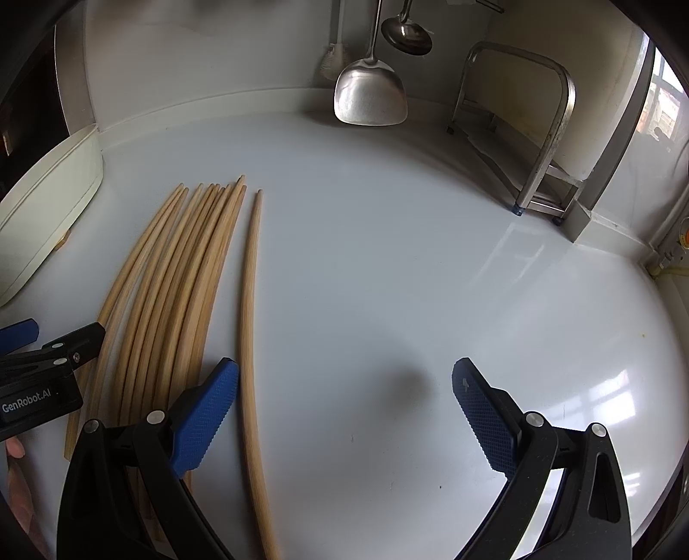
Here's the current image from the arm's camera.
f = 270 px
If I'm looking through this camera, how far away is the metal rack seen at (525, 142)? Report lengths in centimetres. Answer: 25.4
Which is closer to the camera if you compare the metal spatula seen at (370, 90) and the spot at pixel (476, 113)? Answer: metal spatula seen at (370, 90)
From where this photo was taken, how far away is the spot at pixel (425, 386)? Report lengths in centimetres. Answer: 12.0
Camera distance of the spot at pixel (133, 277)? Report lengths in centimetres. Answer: 13.8
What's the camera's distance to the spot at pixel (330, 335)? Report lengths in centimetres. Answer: 13.2
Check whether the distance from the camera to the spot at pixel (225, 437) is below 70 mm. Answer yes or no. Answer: no
